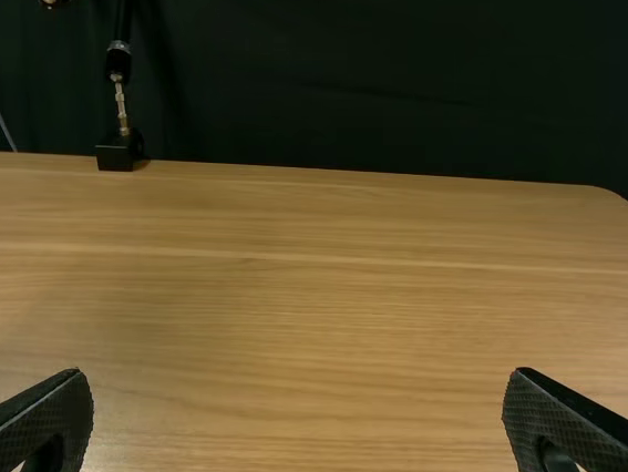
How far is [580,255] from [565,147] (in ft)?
0.998

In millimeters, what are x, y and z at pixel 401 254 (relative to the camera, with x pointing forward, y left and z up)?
(442, -88, -19)

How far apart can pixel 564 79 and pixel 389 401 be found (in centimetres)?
59.7

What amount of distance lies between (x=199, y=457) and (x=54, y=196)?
0.387 m

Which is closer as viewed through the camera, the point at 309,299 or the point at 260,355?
the point at 260,355

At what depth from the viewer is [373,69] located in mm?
641

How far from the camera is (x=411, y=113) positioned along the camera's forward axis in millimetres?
671

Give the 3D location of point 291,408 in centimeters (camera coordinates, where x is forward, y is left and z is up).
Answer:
(27.3, 1.4, -11.0)

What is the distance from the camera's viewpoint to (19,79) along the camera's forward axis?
2.002ft

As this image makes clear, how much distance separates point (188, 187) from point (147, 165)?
95 millimetres

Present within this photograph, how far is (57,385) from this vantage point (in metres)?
0.082

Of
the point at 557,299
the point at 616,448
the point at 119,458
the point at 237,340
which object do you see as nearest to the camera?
the point at 616,448

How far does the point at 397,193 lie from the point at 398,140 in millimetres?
156

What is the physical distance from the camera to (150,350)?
0.992 feet

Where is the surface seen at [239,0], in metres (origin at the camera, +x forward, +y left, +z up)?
(0.593, 0.104, 0.330)

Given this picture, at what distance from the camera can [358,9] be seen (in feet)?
1.982

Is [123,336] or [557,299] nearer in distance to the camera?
[123,336]

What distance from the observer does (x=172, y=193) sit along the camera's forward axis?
0.518m

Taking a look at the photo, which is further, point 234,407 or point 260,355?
point 260,355

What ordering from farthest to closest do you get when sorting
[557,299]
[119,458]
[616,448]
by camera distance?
1. [557,299]
2. [119,458]
3. [616,448]

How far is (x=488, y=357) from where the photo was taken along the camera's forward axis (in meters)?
0.328

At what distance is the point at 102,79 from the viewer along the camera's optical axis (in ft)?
2.031

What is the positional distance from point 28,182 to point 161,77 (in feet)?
0.807
